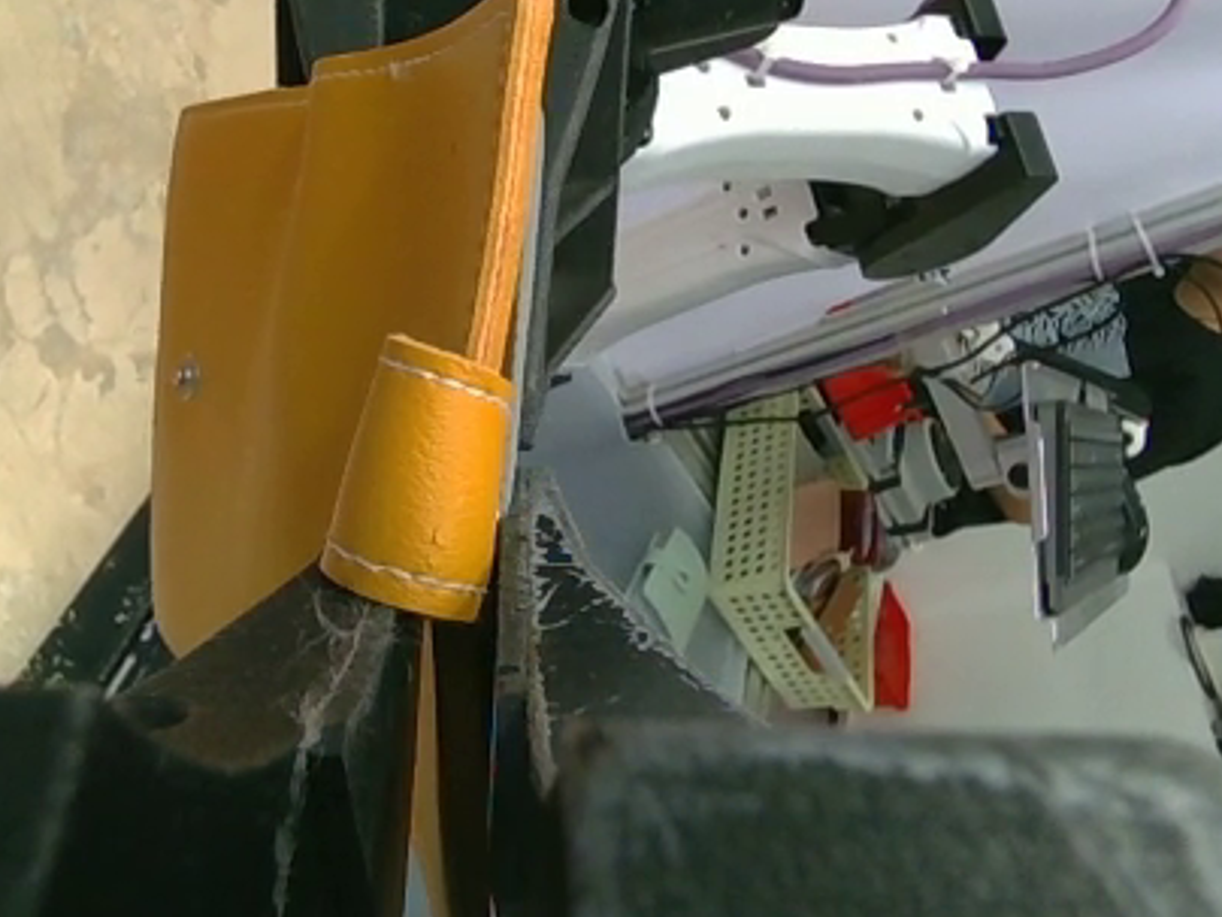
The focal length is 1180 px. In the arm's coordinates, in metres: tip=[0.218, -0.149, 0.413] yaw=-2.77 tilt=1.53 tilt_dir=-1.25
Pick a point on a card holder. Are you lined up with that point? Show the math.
Card holder: pixel (349, 355)
Where the gripper would land if lowered straight down: (220, 584)
Error right in the image ≈ -0.022 m (measured parallel to the ground, though from here the point appears right of the landing spot)
Error up in the image ≈ 0.009 m
Image right, in the arm's axes = (cos(yaw), sin(yaw)) = (cos(-2.77), sin(-2.77)) = (-0.932, -0.363)
Image up, in the arm's axes = (-sin(yaw), cos(yaw)) = (0.363, -0.932)
Move = error right × image right + error up × image up = -0.022 × (-0.932, -0.363) + 0.009 × (0.363, -0.932) = (0.024, 0.000) m
Target = tip + move = (0.218, -0.149) + (0.024, 0.000) = (0.242, -0.149) m
Length of the move = √(0.024² + 0.000²) = 0.024 m
Lined up (within 0.02 m)? 0.024 ≥ 0.02, so no
